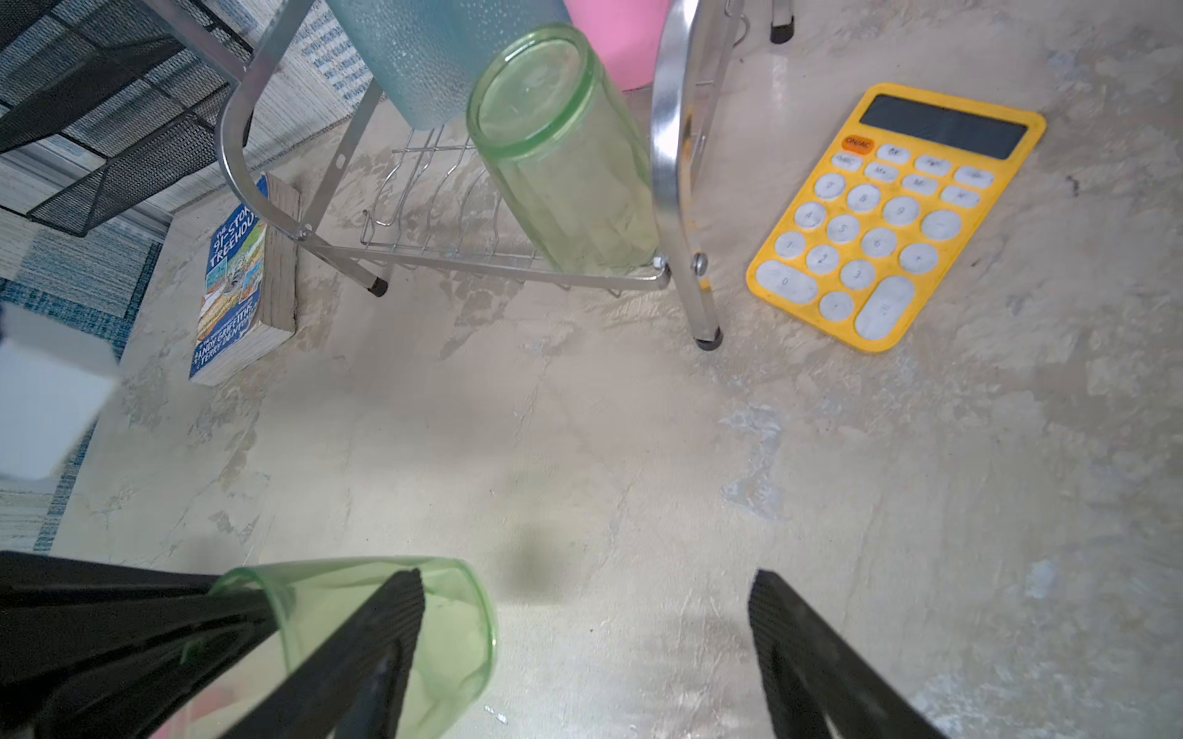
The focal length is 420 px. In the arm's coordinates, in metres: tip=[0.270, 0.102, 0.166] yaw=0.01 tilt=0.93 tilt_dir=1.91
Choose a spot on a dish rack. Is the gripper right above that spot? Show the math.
Dish rack: at (437, 219)
Going straight down, the gripper lands at: (694, 571)
Offset right in the picture ≈ -0.209 m
Offset up in the picture ≈ 0.284 m
Picture right, in the arm's axes = (cos(yaw), sin(yaw)) = (cos(0.01), sin(0.01)) = (1.000, 0.010)
Picture up, in the arm's axes = (-sin(yaw), cos(yaw)) = (-0.010, 1.000)
Move = offset right · picture right + offset up · picture up = -0.209 · (1.000, 0.010) + 0.284 · (-0.010, 1.000) = (-0.212, 0.282) m
Goal = tip + move = (0.270, 0.102) + (-0.212, 0.282) = (0.058, 0.384) m
Length of the move = √((-0.212)² + 0.282²) = 0.353 m
Lined up (within 0.02 m)? 0.353 ≥ 0.02, so no
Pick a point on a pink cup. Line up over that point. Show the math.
Pink cup: at (621, 26)
Going straight down, the gripper lands at: (694, 571)
Offset right in the picture ≈ 0.005 m (measured in the arm's xy plane; from this camera angle, the point appears left of the landing spot)
Offset up in the picture ≈ 0.274 m
Picture right, in the arm's axes = (cos(yaw), sin(yaw)) = (cos(0.01), sin(0.01)) = (1.000, 0.010)
Picture up, in the arm's axes = (-sin(yaw), cos(yaw)) = (-0.010, 1.000)
Move = offset right · picture right + offset up · picture up = 0.005 · (1.000, 0.010) + 0.274 · (-0.010, 1.000) = (0.002, 0.274) m
Goal = tip + move = (0.270, 0.102) + (0.002, 0.274) = (0.272, 0.376) m
Length of the move = √(0.002² + 0.274²) = 0.274 m
Lined up before the move (within 0.02 m)? 0.274 ≥ 0.02, so no
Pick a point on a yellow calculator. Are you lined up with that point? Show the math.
Yellow calculator: at (922, 160)
Going straight down, the gripper lands at: (694, 571)
Offset right in the picture ≈ 0.147 m
Offset up in the picture ≈ 0.193 m
Picture right, in the arm's axes = (cos(yaw), sin(yaw)) = (cos(0.01), sin(0.01)) = (1.000, 0.010)
Picture up, in the arm's axes = (-sin(yaw), cos(yaw)) = (-0.010, 1.000)
Move = offset right · picture right + offset up · picture up = 0.147 · (1.000, 0.010) + 0.193 · (-0.010, 1.000) = (0.145, 0.194) m
Goal = tip + move = (0.270, 0.102) + (0.145, 0.194) = (0.415, 0.296) m
Length of the move = √(0.145² + 0.194²) = 0.242 m
Lined up (within 0.02 m)? 0.242 ≥ 0.02, so no
